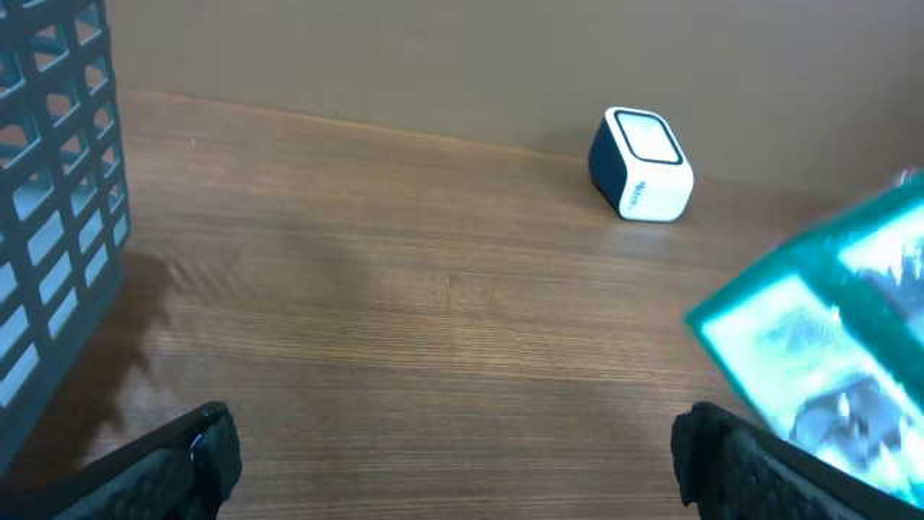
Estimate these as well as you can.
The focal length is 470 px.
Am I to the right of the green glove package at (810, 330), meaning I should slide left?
No

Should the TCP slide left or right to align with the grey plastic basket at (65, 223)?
left

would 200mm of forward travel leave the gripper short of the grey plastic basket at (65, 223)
No

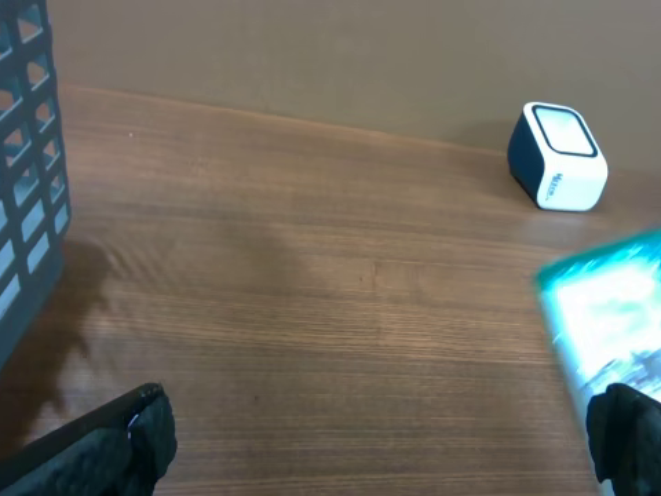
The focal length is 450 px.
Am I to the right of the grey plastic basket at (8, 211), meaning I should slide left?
Yes

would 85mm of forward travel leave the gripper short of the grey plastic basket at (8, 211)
Yes

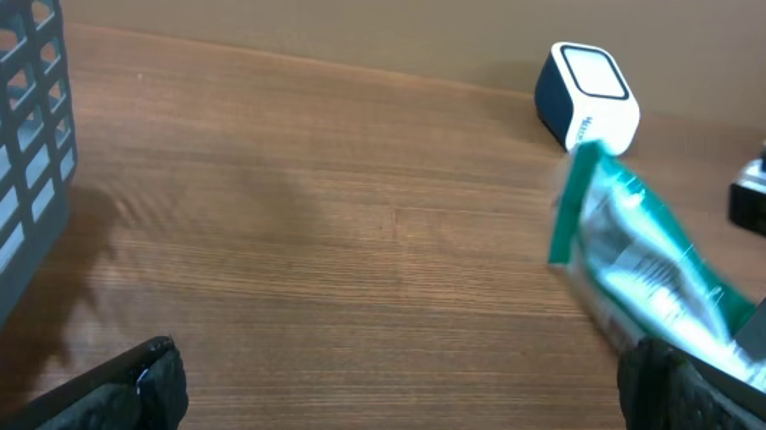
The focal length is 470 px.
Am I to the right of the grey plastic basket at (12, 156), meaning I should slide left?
Yes

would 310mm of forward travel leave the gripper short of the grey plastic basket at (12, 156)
No

